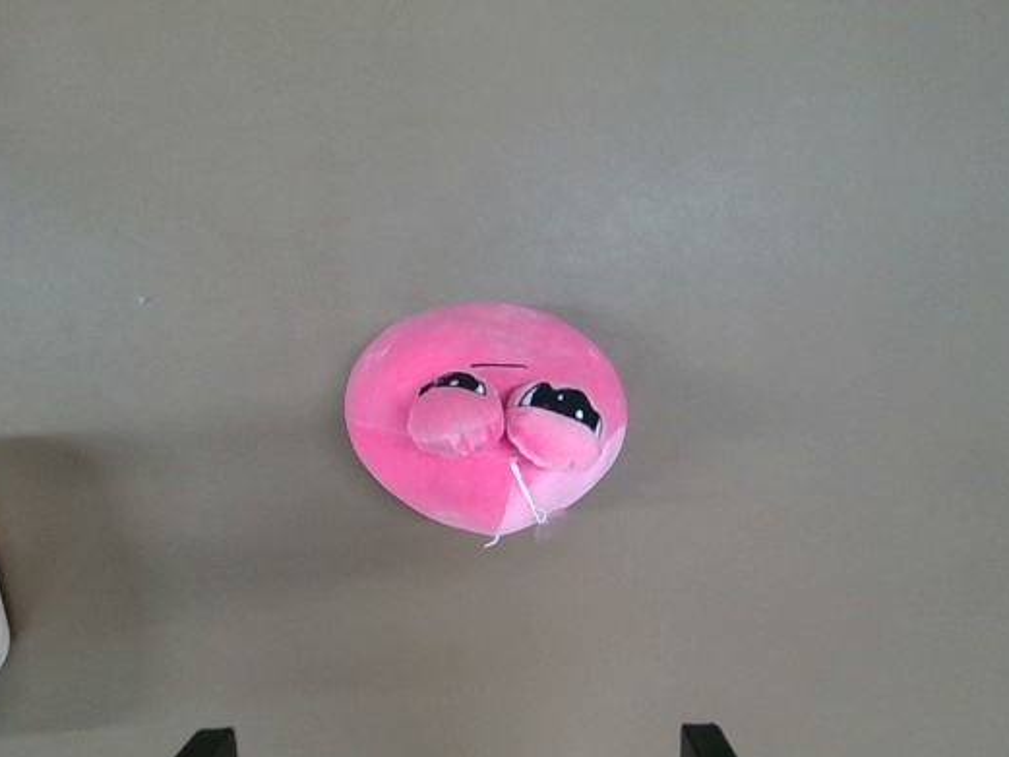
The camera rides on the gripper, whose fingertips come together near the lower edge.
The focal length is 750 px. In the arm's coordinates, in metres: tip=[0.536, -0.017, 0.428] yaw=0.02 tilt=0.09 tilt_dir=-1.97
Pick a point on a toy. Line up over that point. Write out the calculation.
Toy: at (487, 411)
Where the gripper would land: (504, 475)
Offset right in the image ≈ -0.007 m
Offset up in the image ≈ 0.042 m
Image right, in the arm's axes = (cos(yaw), sin(yaw)) = (cos(0.02), sin(0.02)) = (1.000, 0.020)
Image up, in the arm's axes = (-sin(yaw), cos(yaw)) = (-0.020, 1.000)
Move = offset right * image right + offset up * image up = -0.007 * (1.000, 0.020) + 0.042 * (-0.020, 1.000) = (-0.008, 0.042) m
New position = tip + move = (0.536, -0.017) + (-0.008, 0.042) = (0.528, 0.025) m
Length of the move = sqrt((-0.008)^2 + 0.042^2) = 0.043 m
Lined up before moving (within 0.02 m)? 0.043 >= 0.02, so no
